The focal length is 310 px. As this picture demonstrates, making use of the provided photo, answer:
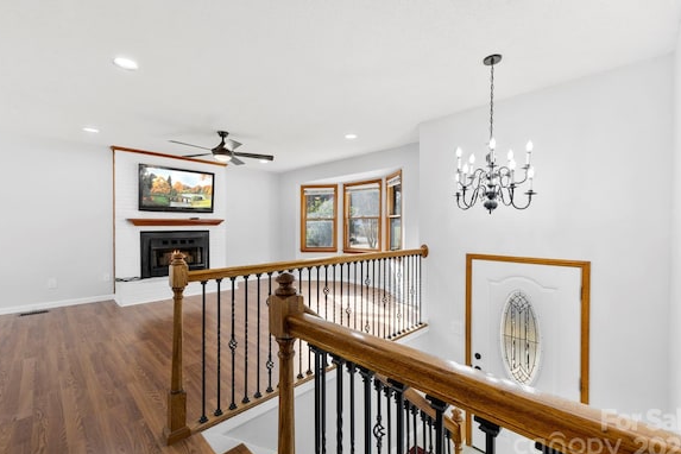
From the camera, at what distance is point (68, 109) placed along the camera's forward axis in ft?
11.4

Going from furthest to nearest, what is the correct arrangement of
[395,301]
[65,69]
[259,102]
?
[395,301], [259,102], [65,69]

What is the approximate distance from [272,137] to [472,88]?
9.13 ft

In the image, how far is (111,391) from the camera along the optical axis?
2.41 m

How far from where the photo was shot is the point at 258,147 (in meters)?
5.20

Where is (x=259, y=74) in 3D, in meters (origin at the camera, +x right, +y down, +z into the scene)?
(-0.69, -1.32, 2.68)

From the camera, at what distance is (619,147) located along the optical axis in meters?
2.53

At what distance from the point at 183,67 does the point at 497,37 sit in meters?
2.41

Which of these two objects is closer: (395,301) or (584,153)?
(584,153)

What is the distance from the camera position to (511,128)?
3143 millimetres

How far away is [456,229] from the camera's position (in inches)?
140

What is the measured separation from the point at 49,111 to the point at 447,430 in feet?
17.4

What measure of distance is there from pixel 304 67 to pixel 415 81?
101 cm

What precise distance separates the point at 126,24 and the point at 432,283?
368 cm

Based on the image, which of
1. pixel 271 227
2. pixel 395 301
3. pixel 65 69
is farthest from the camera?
pixel 271 227

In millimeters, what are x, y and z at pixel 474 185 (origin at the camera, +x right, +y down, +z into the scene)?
(1524, -466, 3496)

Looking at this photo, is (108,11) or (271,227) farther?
(271,227)

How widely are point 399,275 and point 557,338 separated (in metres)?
2.40

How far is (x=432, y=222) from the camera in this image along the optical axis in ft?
12.5

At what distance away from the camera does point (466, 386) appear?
2.15 feet

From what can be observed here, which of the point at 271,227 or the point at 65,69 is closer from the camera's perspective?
the point at 65,69

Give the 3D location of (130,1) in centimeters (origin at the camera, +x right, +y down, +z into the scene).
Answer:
(-123, -132, 182)

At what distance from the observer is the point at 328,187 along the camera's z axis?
688cm
